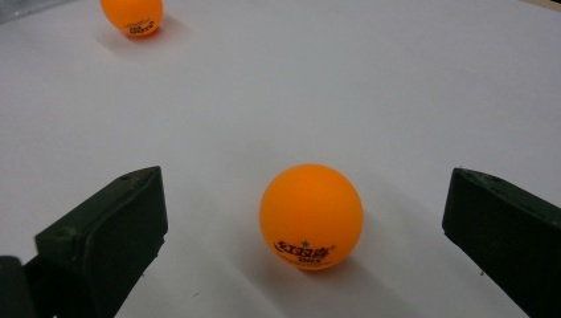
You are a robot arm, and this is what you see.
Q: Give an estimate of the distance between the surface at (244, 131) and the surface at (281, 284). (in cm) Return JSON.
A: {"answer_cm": 8.5}
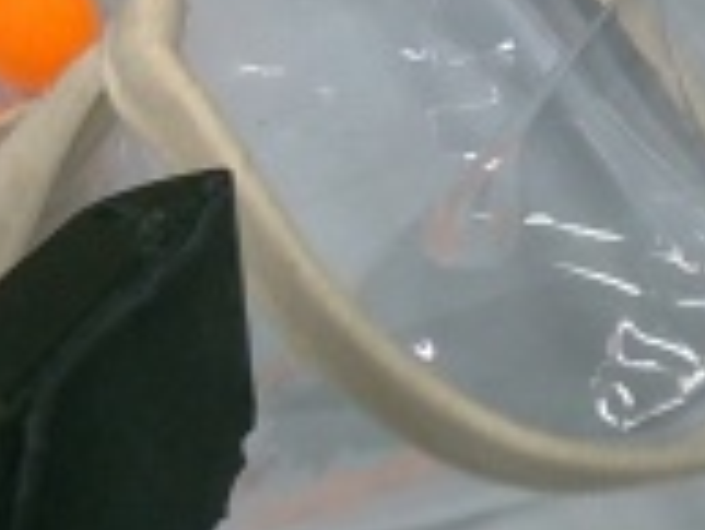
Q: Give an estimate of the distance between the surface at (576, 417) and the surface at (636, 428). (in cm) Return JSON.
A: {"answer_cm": 1.6}
